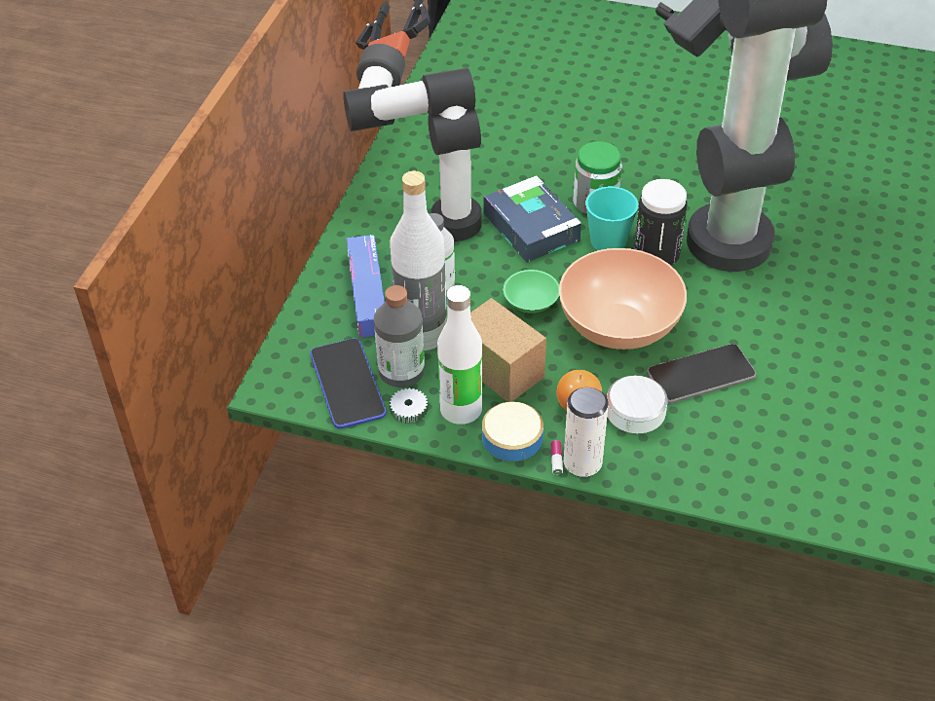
> Give me the depth of the box seen at <365, 281>. [cm] Answer in a sentence.
The box seen at <365, 281> sits about 203 cm away.
> Give me the depth of point <279, 69>. [cm] Answer in a sentence.
Point <279, 69> sits about 228 cm away.
> Give me the depth of the can seen at <636, 404>. [cm] Answer in a sentence.
The can seen at <636, 404> sits about 186 cm away.
> Give me the depth of point <613, 215>. [cm] Answer in a sentence.
Point <613, 215> sits about 214 cm away.
> Give me the depth of the gear seen at <408, 405>. [cm] Answer in a sentence.
The gear seen at <408, 405> sits about 191 cm away.
> Give me the depth of the phone seen at <702, 373>. [cm] Answer in a sentence.
The phone seen at <702, 373> sits about 194 cm away.
> i need the depth for point <584, 511>
[cm] Tell me briefly.
About 255 cm from the camera.
